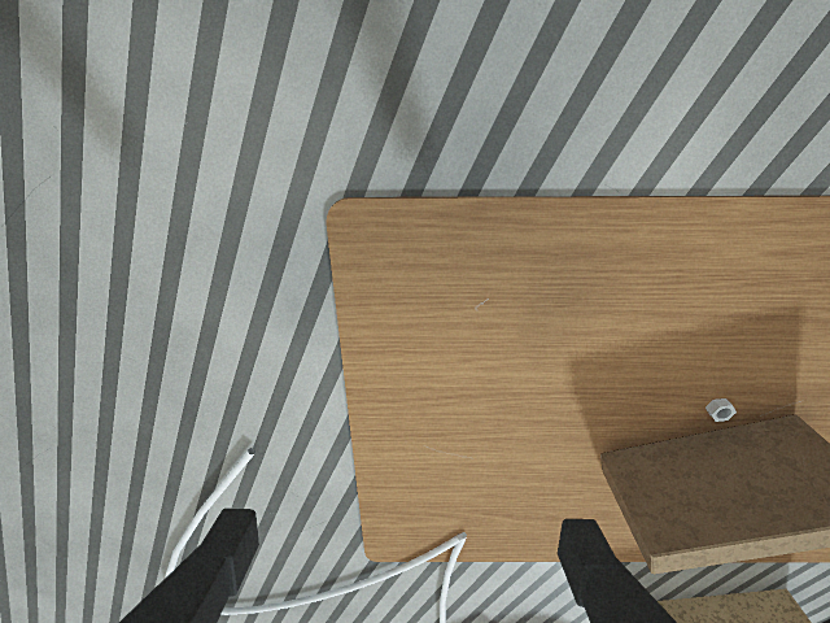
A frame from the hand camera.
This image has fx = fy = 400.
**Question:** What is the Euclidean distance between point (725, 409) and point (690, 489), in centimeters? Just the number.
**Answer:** 4

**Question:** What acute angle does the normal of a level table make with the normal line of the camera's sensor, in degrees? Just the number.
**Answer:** 30

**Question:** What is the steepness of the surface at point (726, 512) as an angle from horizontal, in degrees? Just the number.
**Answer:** 90

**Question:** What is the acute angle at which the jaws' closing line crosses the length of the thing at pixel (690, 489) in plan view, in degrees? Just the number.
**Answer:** 19

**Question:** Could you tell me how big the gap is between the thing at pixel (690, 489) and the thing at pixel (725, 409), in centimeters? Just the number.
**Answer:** 1

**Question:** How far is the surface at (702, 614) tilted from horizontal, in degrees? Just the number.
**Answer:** 90

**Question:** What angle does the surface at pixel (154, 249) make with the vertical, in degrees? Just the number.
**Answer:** 90

